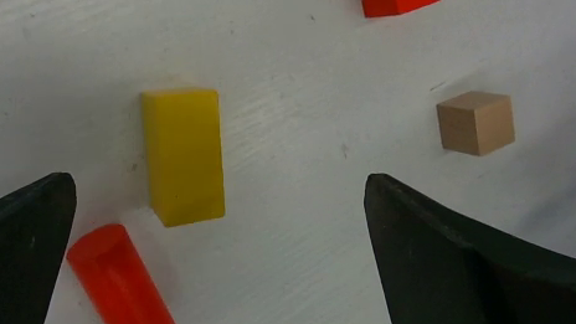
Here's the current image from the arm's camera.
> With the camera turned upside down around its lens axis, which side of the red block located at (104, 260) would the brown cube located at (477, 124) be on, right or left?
left
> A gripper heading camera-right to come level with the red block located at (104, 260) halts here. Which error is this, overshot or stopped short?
overshot
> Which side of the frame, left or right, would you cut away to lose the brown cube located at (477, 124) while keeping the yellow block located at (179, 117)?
right
